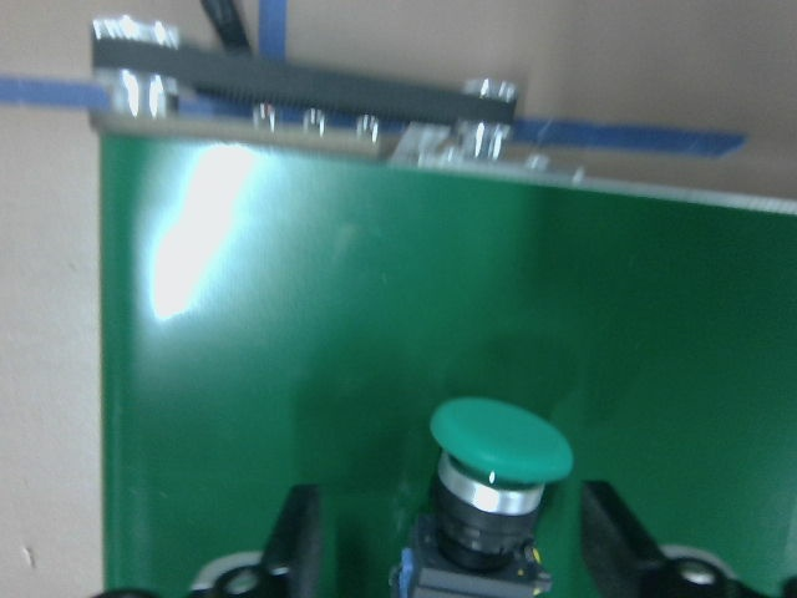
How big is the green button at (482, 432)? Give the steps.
True size ≈ 3.8 cm
Edges: (434, 412), (569, 470)
Apparent size = √((569 - 434)² + (470 - 412)²) = 147 px
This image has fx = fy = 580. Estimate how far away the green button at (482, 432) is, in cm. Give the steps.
Depth = focal length · true size / apparent size = 580 · 3.8 / 147 = 15.0 cm
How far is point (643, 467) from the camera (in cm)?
17.6
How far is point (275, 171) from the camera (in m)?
0.155
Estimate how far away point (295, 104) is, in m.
0.164
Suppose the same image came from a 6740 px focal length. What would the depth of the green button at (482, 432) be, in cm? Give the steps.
Depth = focal length · true size / apparent size = 6740 · 3.8 / 147 = 174.2 cm
